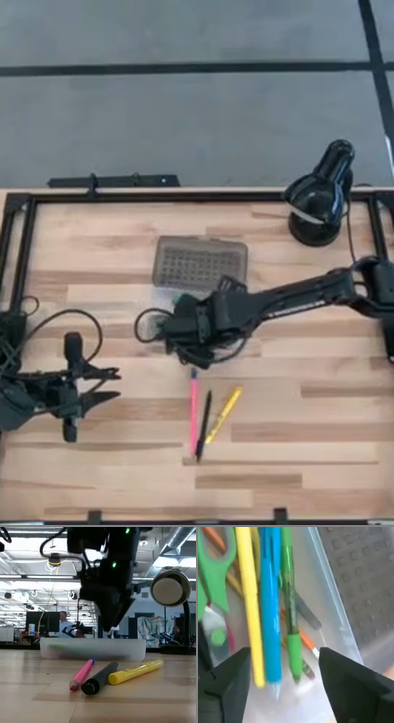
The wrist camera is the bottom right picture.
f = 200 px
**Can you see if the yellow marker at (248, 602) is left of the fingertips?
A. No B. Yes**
B

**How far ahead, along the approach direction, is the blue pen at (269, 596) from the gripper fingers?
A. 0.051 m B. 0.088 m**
A

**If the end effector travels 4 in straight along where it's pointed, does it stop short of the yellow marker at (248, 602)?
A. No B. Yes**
A

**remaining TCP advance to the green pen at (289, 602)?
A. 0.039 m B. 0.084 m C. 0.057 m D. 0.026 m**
C

